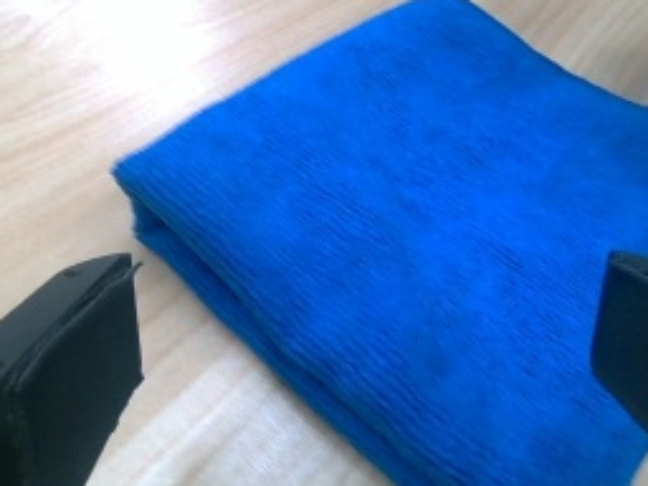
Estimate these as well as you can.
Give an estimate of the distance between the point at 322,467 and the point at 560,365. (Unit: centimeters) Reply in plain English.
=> That's roughly 6.4 cm.
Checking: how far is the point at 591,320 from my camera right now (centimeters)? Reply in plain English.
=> That's 14.7 cm.
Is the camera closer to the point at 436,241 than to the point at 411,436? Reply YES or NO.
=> NO.
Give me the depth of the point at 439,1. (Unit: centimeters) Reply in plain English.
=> 20.5 cm, roughly.
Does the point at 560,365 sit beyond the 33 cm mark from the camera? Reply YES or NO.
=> NO.
